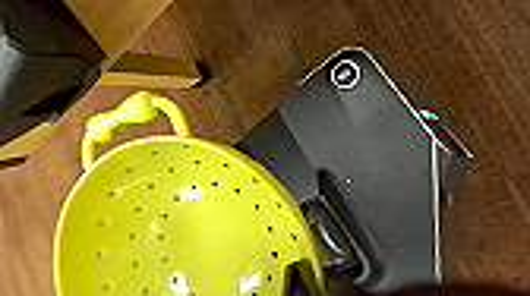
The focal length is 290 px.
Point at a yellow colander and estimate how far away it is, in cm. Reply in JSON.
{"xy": [181, 228], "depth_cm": 16.4}
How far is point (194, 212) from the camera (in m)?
0.163
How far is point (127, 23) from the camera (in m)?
0.299
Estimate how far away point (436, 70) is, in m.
0.721
